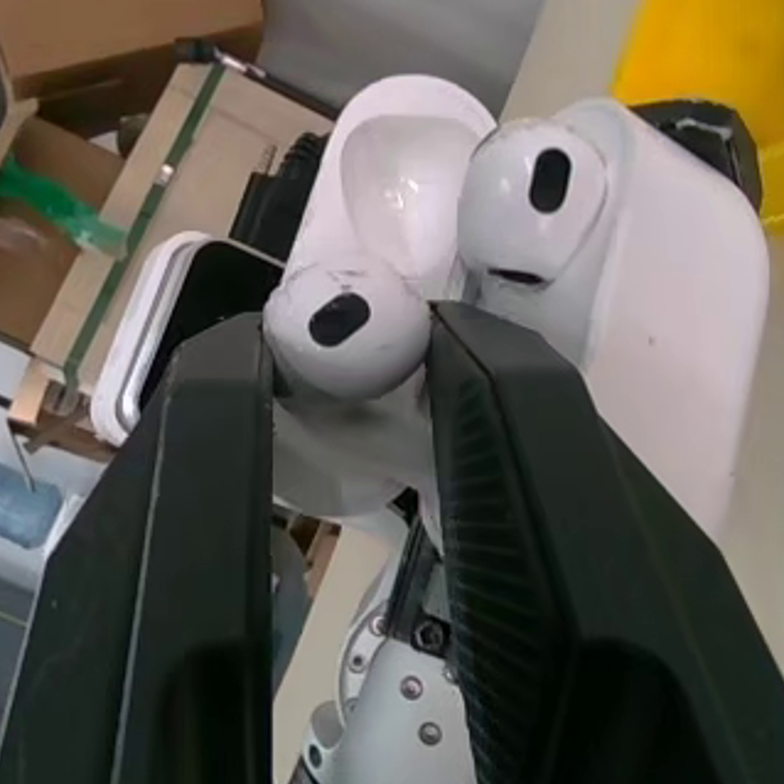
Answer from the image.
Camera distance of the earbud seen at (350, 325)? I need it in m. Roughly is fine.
0.09 m
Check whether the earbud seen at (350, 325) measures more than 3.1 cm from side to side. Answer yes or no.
No
